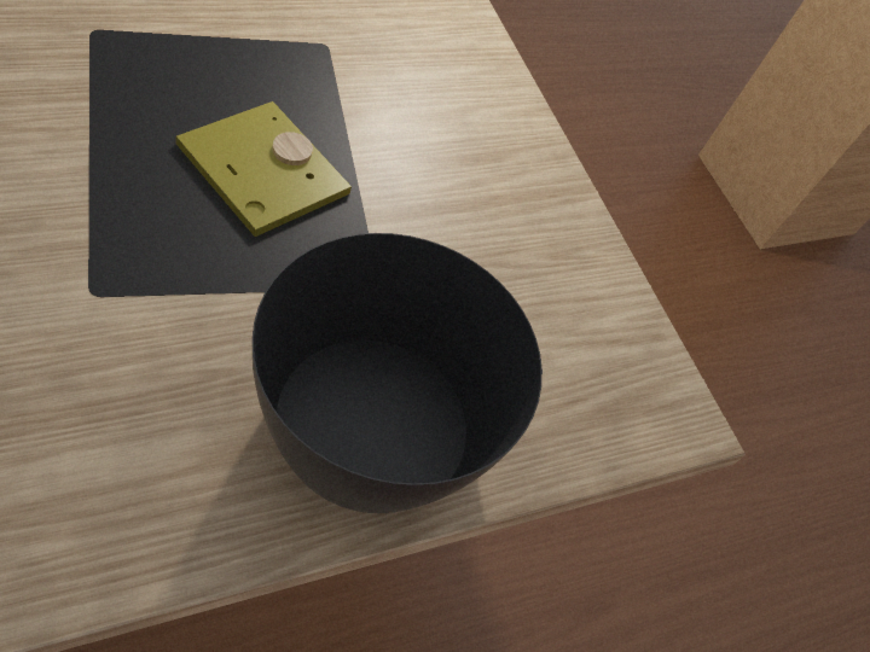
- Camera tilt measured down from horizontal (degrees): 53
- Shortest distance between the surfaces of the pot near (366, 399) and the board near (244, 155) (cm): 15
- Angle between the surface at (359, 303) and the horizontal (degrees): 74
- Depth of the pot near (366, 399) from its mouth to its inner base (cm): 14
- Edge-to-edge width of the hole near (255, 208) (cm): 2
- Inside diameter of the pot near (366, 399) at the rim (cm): 25
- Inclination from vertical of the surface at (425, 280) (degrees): 11
